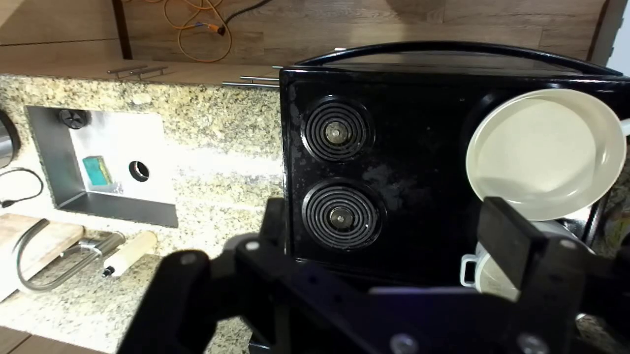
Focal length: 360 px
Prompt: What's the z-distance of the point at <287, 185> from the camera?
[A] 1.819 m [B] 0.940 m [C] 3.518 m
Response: [B] 0.940 m

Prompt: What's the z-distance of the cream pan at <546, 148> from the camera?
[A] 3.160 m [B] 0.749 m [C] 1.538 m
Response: [B] 0.749 m

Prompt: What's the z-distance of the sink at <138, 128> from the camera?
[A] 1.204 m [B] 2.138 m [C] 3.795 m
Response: [A] 1.204 m

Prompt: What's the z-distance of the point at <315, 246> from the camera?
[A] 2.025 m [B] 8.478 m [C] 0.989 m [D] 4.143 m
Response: [C] 0.989 m

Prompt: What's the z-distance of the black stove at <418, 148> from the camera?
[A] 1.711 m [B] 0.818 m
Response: [B] 0.818 m

